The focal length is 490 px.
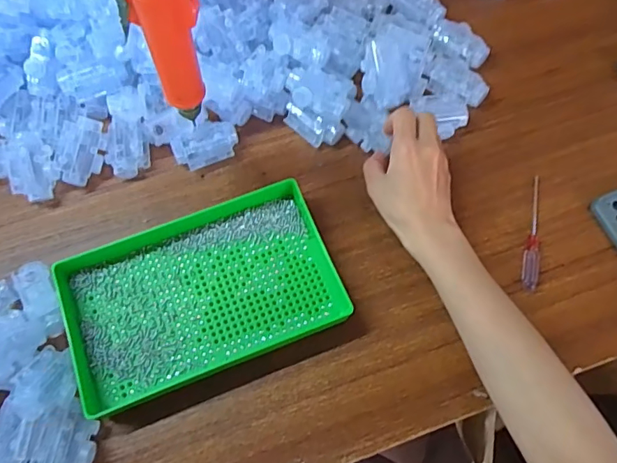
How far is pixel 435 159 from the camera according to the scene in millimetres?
445

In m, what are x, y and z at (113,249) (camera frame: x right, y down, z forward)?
(-0.188, 0.017, 0.461)

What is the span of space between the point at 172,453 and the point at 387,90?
0.413 metres

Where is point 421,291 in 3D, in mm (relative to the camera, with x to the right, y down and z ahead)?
(110, 59, 478)

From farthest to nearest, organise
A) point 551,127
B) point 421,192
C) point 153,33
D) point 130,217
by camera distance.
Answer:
point 551,127
point 130,217
point 421,192
point 153,33

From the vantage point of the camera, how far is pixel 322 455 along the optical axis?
0.418 meters

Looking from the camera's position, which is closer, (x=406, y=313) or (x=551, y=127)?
(x=406, y=313)

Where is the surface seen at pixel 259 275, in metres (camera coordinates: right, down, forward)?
(-0.047, 0.043, 0.469)

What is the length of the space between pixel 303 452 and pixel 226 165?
0.974ft

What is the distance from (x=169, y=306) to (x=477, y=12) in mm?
497

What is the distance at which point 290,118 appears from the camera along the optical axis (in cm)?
54.5

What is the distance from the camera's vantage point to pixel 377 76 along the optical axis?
52.4 cm

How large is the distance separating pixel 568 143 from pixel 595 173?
1.69 inches

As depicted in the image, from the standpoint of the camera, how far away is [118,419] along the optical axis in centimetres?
42.8

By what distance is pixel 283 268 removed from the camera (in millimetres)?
473

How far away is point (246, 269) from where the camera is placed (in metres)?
0.470

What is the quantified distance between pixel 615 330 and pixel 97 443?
48.5cm

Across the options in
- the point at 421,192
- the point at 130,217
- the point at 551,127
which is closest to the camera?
the point at 421,192

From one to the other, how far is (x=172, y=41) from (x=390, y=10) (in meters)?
0.349

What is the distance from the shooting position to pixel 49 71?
509mm

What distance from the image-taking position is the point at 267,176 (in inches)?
20.71

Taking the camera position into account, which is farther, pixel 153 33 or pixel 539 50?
pixel 539 50

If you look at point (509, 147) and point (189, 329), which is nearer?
point (189, 329)
